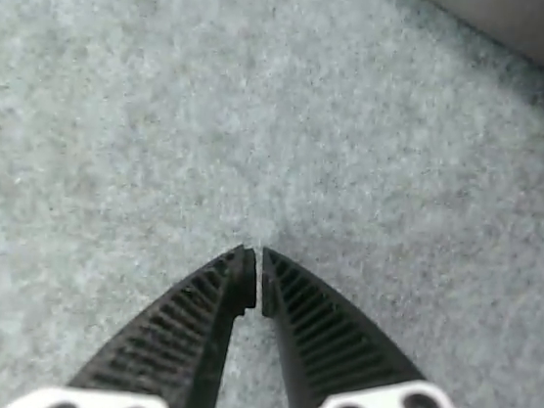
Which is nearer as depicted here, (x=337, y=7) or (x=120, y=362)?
(x=120, y=362)

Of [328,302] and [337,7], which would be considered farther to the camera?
[337,7]

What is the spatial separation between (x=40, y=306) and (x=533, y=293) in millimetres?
151

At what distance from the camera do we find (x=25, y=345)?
0.137 meters

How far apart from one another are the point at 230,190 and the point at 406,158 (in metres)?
0.056

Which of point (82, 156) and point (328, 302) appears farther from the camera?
point (82, 156)

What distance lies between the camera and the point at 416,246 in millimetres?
137

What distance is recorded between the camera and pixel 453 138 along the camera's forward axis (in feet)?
0.458

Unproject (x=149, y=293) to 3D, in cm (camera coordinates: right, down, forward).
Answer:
(-3.7, 2.7, 13.7)

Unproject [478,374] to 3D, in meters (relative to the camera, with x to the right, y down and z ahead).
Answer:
(0.063, 0.052, 0.134)

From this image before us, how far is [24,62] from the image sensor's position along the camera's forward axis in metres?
0.139

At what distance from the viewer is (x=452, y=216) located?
0.138 metres

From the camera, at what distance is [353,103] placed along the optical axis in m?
0.141

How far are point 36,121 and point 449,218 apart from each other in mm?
132

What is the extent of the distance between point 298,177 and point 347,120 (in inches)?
0.95

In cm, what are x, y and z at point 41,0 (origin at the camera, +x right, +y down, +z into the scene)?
(-7.1, -6.3, 14.0)

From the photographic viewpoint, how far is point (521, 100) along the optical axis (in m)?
0.136

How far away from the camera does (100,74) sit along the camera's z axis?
0.458ft

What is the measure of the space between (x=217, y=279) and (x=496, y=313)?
0.087 m

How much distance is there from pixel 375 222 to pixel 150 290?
0.072 meters

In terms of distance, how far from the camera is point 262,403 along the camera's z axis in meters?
0.134
